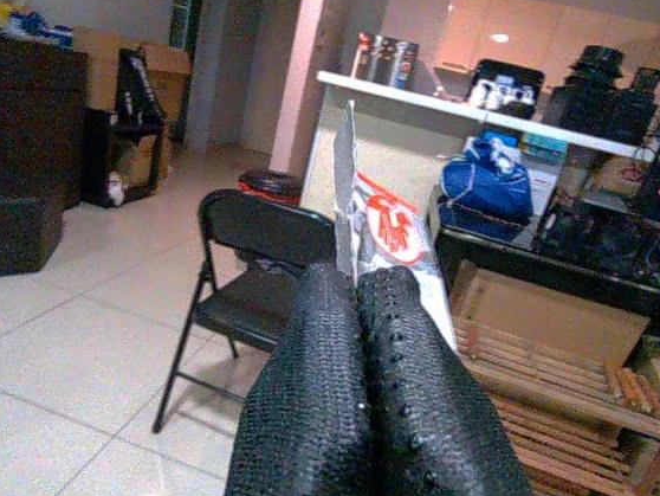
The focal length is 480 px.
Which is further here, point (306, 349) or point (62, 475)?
point (62, 475)

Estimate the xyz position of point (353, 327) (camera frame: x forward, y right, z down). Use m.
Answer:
(0.073, 0.003, 0.012)

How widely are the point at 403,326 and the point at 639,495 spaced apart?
128.1 centimetres

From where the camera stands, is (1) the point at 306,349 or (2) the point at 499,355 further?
(2) the point at 499,355

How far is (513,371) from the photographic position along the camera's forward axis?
3.635 feet

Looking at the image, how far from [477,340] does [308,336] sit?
1190mm

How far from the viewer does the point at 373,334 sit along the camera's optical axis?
0.245 ft

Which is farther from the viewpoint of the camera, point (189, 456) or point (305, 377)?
point (189, 456)

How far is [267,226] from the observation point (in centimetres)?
101.7

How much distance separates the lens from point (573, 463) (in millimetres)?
1132

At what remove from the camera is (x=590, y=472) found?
1110 millimetres

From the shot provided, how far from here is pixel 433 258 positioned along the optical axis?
0.493 feet

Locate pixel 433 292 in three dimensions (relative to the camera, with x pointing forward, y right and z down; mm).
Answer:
(139, 30, 13)

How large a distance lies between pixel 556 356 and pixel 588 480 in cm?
27.7

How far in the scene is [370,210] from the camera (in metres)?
0.138

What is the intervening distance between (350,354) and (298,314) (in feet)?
0.041

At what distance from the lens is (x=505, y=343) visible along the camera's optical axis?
3.952 ft

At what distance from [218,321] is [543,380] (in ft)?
2.505

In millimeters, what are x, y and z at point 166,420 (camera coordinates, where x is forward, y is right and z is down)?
(1264, -439, 462)

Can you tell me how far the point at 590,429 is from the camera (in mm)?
1209

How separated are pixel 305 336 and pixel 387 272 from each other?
0.089 feet
